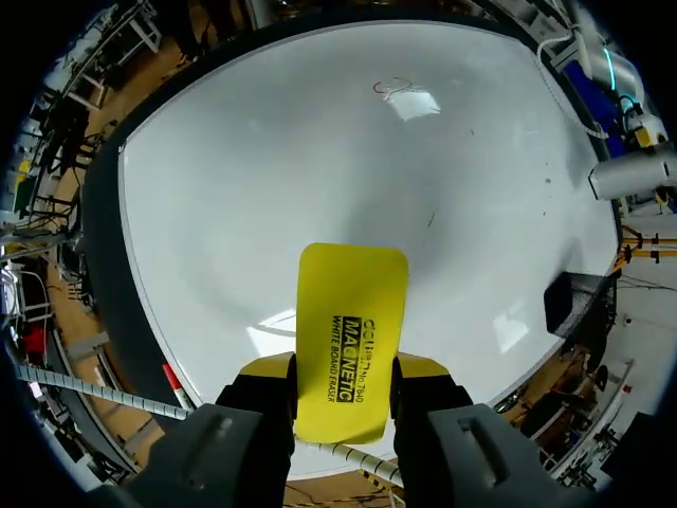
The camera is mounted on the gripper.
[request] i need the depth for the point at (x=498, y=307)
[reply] It's 0.202 m away.
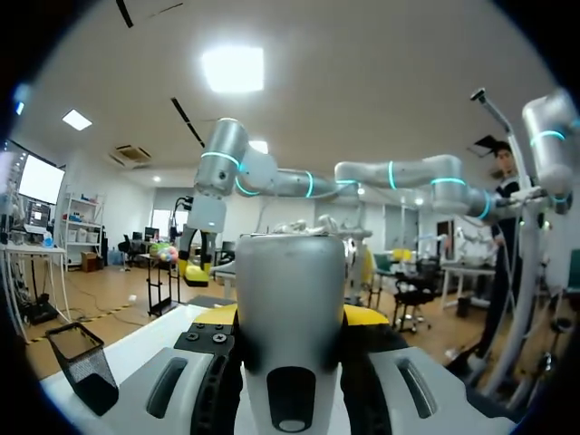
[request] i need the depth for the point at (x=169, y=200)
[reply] It's 4.615 m away.
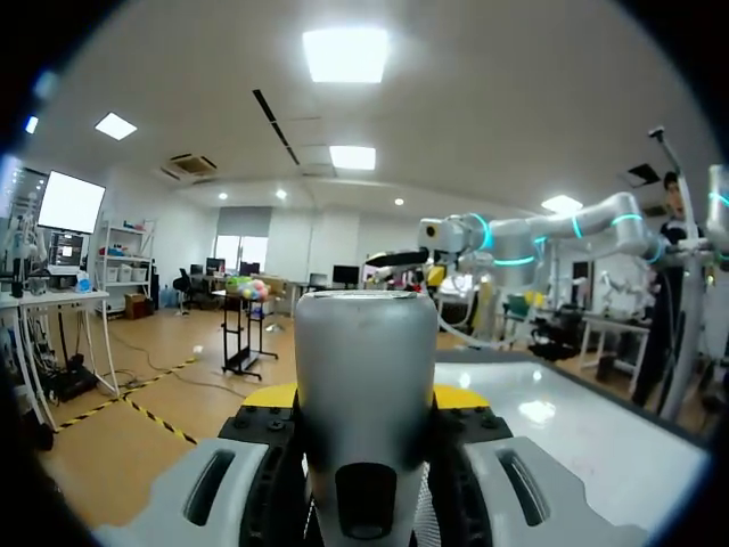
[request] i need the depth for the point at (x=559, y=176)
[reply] It's 2.398 m away.
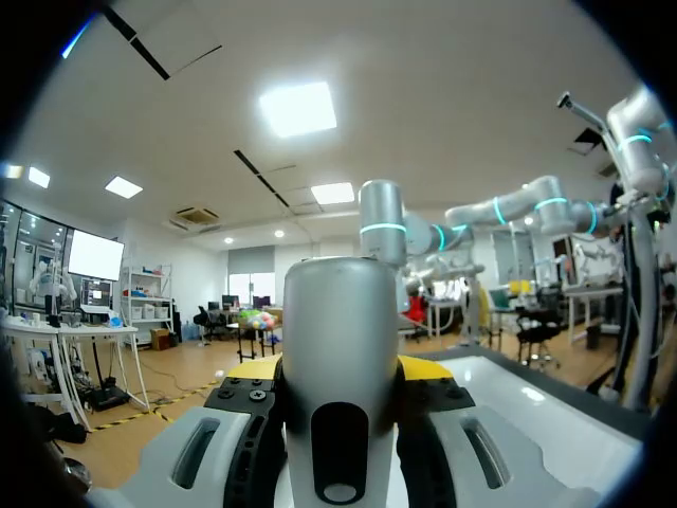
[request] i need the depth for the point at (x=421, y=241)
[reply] It's 0.532 m away.
